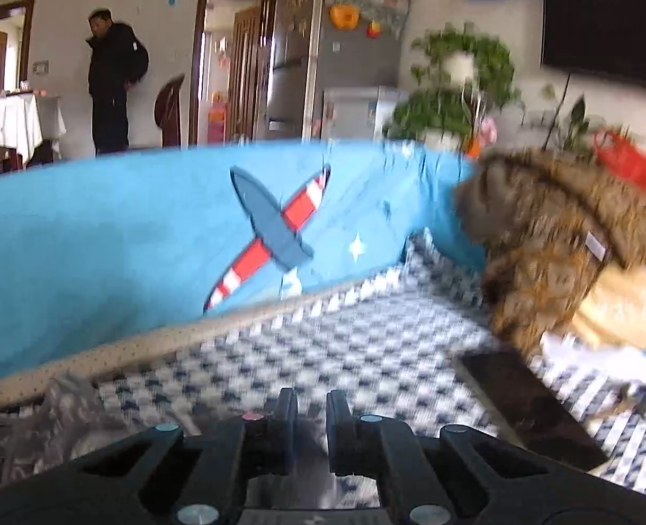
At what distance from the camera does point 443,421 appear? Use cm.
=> 26.8 cm from the camera.
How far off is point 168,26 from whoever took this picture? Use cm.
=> Approximately 318.1 cm.
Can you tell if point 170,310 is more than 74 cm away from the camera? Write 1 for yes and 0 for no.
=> 0
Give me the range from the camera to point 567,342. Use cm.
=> Close to 36.3 cm.
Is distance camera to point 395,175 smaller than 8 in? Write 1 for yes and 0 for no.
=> 0
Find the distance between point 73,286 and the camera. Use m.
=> That's 0.287 m.
